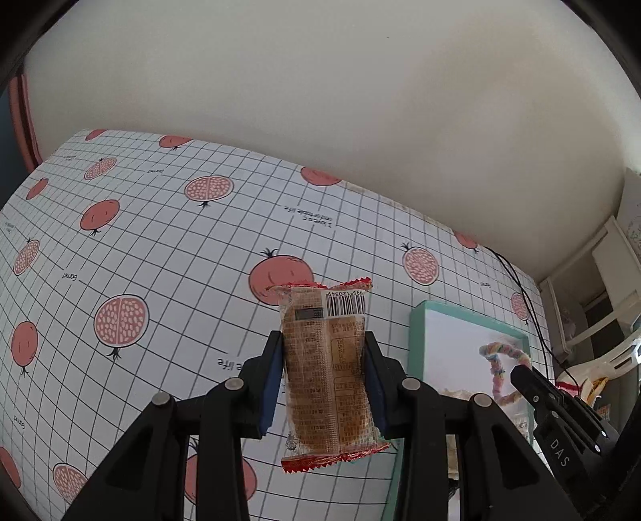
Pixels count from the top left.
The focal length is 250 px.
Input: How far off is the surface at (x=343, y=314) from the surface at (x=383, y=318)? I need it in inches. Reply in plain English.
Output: 6.7 in
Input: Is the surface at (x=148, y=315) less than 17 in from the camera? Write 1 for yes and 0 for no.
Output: 1
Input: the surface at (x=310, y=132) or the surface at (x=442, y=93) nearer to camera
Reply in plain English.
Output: The closer one is the surface at (x=442, y=93).
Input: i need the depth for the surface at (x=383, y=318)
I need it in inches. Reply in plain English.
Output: It's about 10.4 in away.
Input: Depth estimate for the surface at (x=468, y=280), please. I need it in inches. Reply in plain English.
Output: Looks like 13.4 in.
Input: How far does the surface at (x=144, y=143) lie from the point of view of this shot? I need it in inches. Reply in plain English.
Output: The surface at (x=144, y=143) sits about 13.0 in away.
